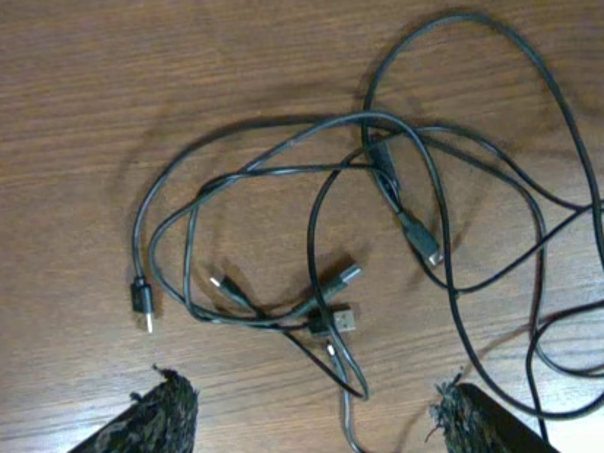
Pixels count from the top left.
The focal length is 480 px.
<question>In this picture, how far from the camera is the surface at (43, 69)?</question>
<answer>Maybe 28.3 centimeters.</answer>
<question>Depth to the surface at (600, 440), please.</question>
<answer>The surface at (600, 440) sits about 31.8 centimeters away.</answer>
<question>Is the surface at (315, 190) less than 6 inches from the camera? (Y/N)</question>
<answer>N.</answer>
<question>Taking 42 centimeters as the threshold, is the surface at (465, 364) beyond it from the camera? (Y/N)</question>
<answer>N.</answer>
